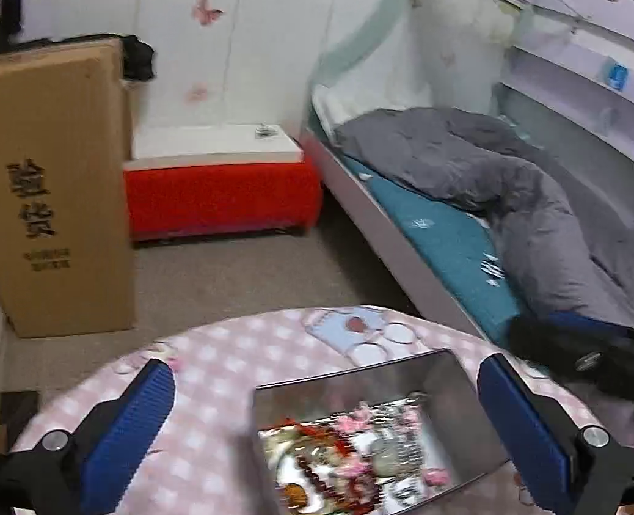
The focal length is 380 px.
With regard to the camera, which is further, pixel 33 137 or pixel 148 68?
pixel 148 68

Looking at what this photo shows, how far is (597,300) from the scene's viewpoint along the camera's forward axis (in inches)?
25.52

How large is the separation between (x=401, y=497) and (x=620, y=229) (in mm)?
1284

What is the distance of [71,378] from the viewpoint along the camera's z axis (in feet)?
2.99

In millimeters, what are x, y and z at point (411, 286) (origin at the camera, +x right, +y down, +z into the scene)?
(268, 81, 1043)

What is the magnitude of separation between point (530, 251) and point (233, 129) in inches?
47.59

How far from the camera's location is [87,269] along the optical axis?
915 mm

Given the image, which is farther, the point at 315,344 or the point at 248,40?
the point at 248,40

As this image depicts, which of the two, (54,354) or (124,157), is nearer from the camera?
(54,354)

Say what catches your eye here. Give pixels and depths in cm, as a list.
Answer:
- shiny rectangular metal tin (471, 415): 22.2 cm

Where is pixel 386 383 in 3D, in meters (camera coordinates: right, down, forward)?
(0.047, 0.087, 0.247)

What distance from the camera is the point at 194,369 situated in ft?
0.89

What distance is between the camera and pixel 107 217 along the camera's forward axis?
86.6 cm

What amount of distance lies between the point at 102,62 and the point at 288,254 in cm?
105.0

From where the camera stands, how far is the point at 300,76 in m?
1.50

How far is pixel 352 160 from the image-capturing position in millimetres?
1347

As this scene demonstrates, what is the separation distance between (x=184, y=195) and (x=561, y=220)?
1.20 metres

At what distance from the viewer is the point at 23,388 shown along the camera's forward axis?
829 mm
